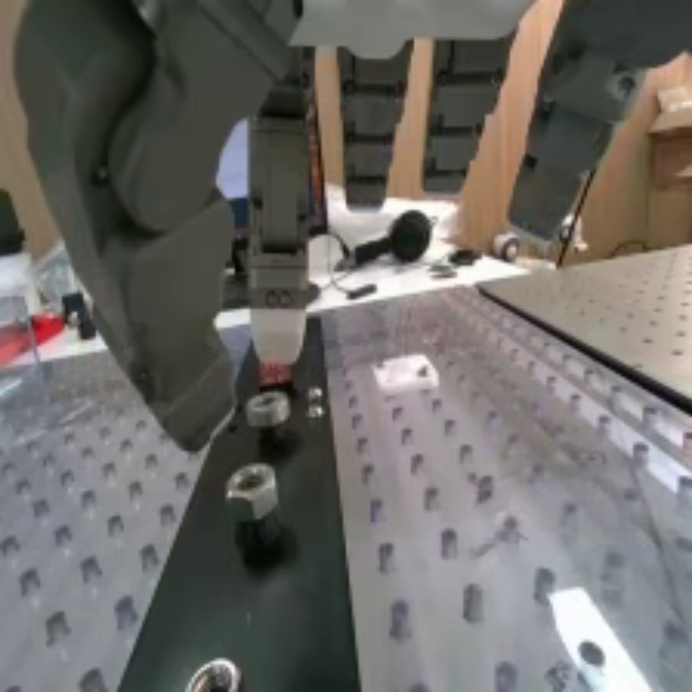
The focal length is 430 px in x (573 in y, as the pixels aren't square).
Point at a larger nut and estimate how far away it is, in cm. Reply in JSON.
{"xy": [251, 492], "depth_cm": 15.8}
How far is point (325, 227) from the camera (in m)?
1.09
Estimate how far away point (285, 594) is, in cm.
14.1
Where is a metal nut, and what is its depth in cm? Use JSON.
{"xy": [270, 409], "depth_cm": 22.4}
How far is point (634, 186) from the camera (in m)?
2.85
